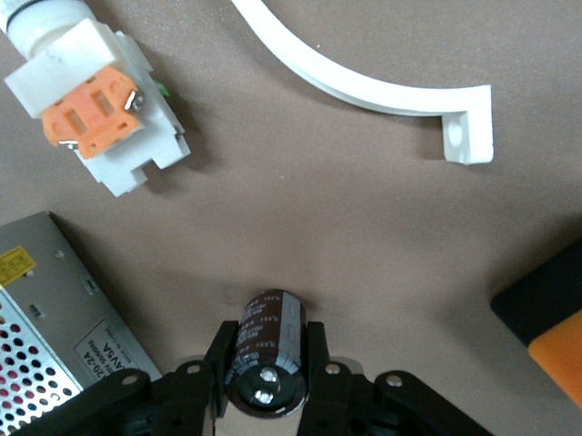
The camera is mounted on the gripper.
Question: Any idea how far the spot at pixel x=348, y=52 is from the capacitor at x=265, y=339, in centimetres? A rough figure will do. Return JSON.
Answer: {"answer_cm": 11}

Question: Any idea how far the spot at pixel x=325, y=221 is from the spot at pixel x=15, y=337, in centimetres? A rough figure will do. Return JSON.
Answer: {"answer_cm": 13}

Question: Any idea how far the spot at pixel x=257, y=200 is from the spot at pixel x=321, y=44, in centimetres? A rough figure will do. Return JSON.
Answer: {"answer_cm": 7}

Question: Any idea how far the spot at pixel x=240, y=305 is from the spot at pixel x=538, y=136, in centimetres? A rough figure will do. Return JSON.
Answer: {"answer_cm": 15}

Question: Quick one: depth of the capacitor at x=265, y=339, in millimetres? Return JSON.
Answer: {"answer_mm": 130}

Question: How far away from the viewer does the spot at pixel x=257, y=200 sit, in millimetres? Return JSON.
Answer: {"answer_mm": 151}

